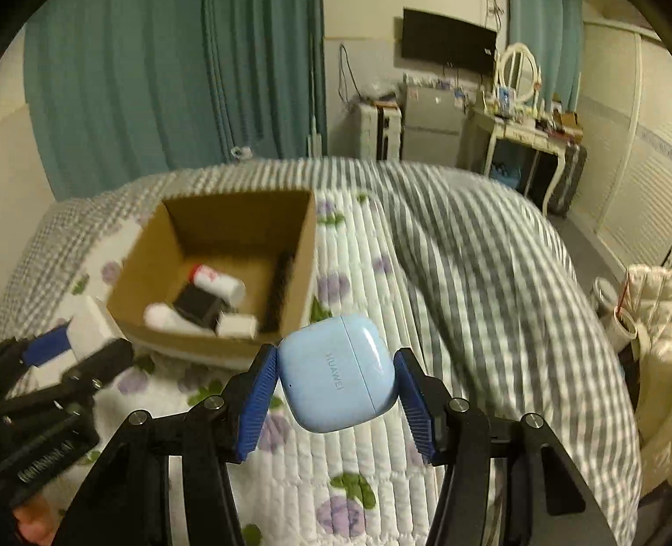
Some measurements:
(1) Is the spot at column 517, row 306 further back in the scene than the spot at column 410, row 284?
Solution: Nope.
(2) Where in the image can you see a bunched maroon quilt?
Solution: I can't spot any bunched maroon quilt.
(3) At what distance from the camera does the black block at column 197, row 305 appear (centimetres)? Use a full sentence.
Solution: The photo places the black block at column 197, row 305 at a depth of 29.5 cm.
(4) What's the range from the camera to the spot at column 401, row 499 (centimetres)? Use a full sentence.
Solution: The spot at column 401, row 499 lies at roughly 17.5 cm from the camera.
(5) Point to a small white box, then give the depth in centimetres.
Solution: column 236, row 325, 29.3 cm
